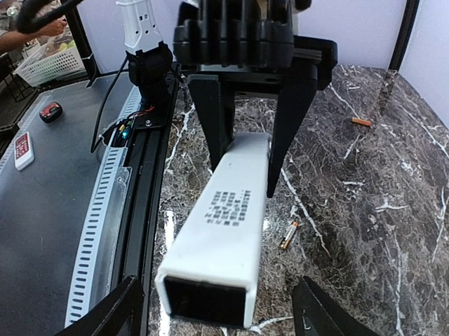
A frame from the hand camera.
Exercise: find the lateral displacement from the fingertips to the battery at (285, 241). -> right by 90 mm
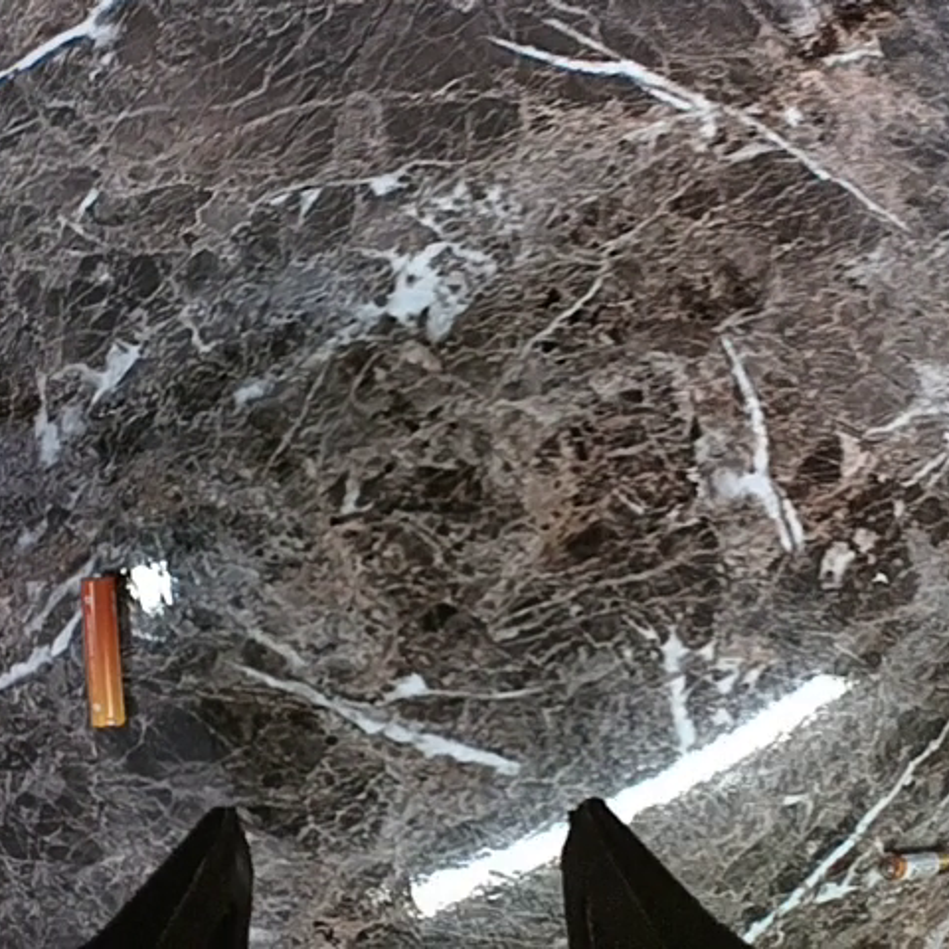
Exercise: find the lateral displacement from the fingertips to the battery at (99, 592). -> left by 84 mm
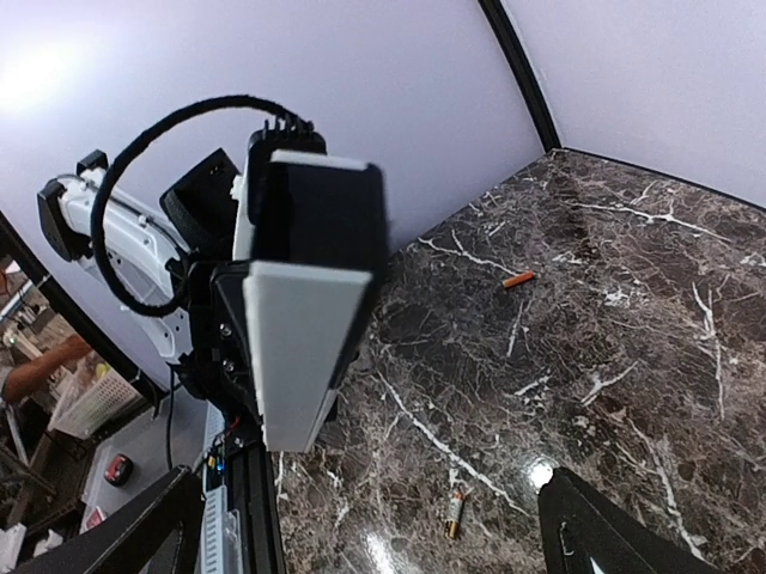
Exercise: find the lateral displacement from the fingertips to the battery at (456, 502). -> right by 75 mm
